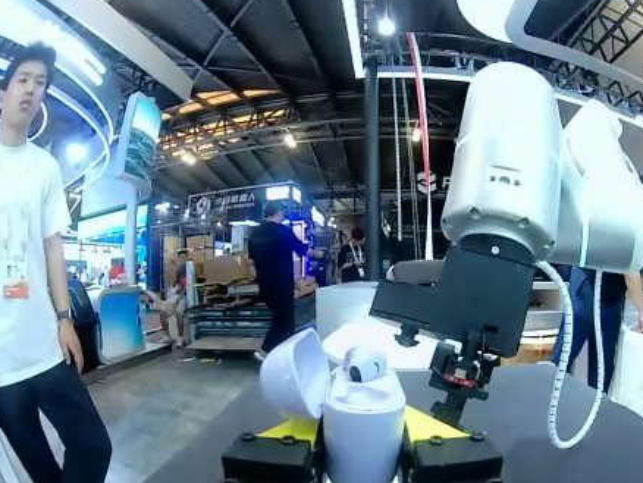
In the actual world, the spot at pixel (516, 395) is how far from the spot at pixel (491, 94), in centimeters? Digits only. 47
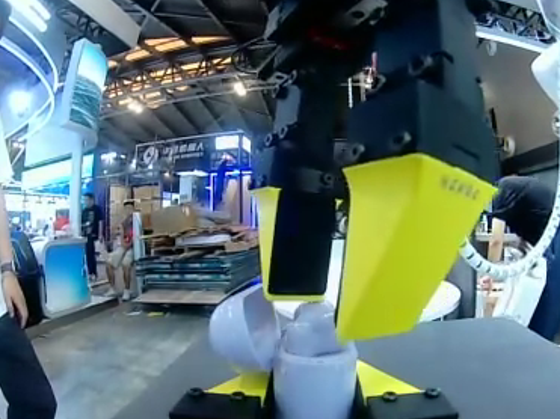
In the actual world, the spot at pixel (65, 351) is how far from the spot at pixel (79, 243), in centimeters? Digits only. 109
